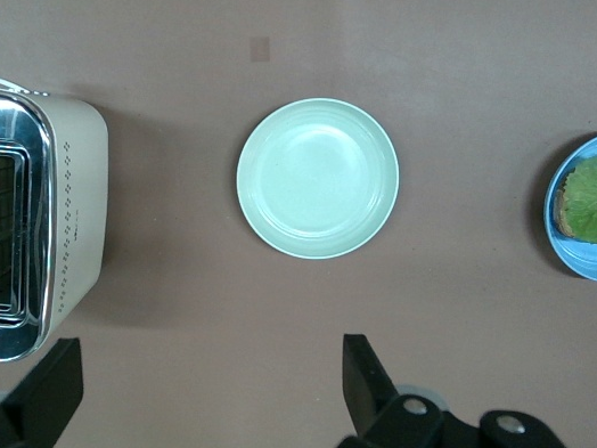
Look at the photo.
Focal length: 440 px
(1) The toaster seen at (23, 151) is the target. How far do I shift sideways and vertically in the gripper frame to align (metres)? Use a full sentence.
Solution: Move the gripper 0.177 metres to the left and 0.068 metres up.
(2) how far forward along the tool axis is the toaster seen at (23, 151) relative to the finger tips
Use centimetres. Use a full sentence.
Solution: Counting only the direction the gripper points, the toaster seen at (23, 151) is ahead of the jaw tips by 21.6 centimetres.
